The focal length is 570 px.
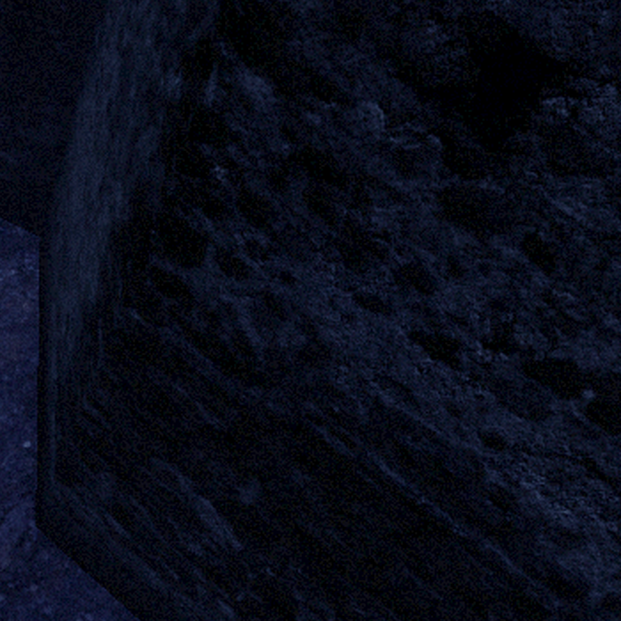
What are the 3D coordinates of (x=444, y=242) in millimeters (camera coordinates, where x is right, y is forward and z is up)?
(442, 1871, 234)

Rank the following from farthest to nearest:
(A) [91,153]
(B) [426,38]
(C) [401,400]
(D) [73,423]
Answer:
(A) [91,153]
(D) [73,423]
(C) [401,400]
(B) [426,38]

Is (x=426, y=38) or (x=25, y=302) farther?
(x=25, y=302)

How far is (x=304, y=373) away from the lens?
93.7 inches

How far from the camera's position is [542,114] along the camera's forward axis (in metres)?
1.58

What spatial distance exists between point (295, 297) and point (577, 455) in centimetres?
113

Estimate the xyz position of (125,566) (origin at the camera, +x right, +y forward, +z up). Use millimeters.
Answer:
(-1155, 3706, -1565)

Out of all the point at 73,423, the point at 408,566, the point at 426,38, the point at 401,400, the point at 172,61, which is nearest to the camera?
the point at 426,38

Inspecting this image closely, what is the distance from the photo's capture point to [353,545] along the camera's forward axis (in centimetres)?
269

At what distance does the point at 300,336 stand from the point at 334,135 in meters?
0.82

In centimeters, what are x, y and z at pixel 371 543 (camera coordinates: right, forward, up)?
(27, 264, -101)

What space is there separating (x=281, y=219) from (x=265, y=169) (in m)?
0.19

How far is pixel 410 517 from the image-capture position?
8.09 ft

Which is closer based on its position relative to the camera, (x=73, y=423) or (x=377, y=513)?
(x=377, y=513)

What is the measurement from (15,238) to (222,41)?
458cm

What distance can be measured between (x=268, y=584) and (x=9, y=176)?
177 inches

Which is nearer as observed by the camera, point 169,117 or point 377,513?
point 169,117

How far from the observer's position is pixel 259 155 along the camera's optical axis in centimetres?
202

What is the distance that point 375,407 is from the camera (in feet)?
7.53

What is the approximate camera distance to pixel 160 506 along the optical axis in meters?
3.24

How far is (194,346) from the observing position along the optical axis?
8.52 feet

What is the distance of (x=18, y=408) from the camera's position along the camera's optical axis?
4.49 m

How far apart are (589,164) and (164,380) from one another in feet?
6.76
